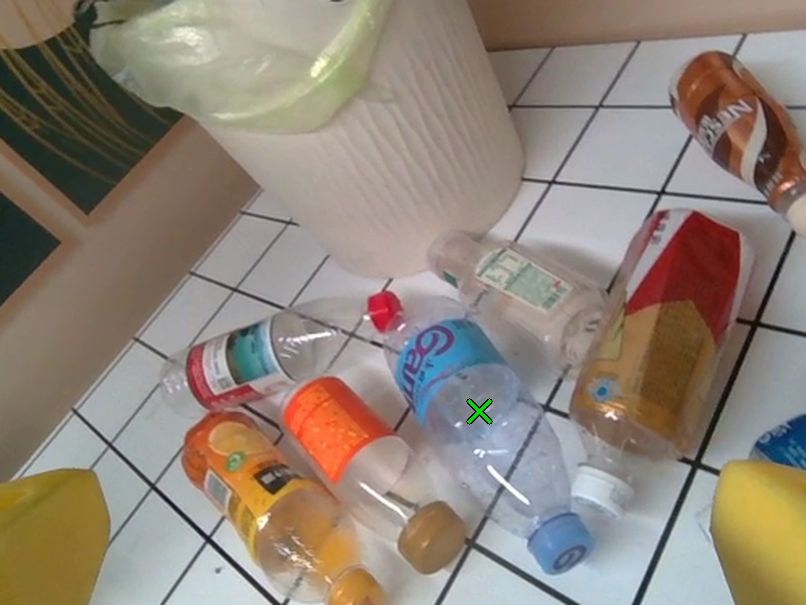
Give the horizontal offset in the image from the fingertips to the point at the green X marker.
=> right by 4.8 cm
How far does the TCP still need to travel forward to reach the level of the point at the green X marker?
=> 23.5 cm
